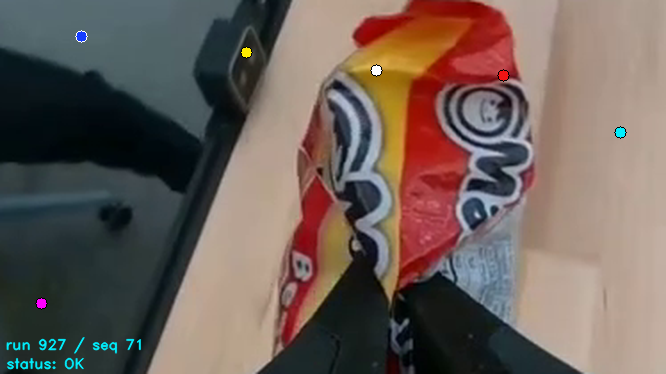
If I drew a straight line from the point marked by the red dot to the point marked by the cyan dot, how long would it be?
Estimated: 321 millimetres.
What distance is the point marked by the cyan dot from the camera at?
It's 378 millimetres away.
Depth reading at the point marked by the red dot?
Its depth is about 100 millimetres.
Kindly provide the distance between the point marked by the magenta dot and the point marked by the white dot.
Roughly 1302 millimetres in a straight line.
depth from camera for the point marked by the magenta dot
1216 millimetres from the camera.
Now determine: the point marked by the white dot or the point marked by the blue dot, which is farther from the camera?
Farther: the point marked by the blue dot
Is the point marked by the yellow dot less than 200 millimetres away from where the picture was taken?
nope
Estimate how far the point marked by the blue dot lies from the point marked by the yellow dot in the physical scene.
I'd say 1294 millimetres.
